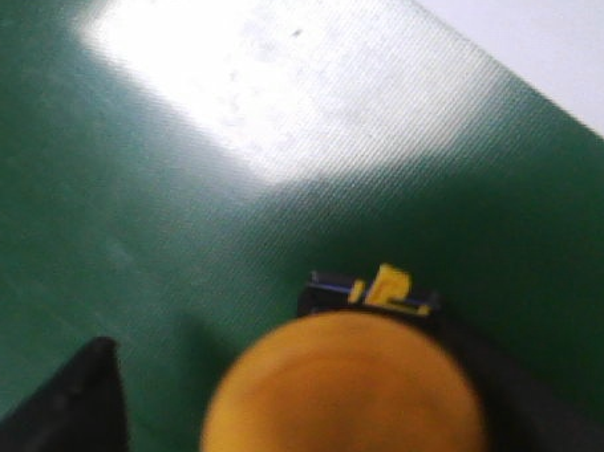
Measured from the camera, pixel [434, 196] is 16.0 centimeters away.
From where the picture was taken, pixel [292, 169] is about 16.3 centimeters away.
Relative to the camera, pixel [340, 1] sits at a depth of 16.1 centimeters.
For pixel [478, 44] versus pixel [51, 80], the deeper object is pixel [478, 44].
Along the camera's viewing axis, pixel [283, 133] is 16.3 centimeters out.
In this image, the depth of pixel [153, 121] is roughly 16.6 centimeters.
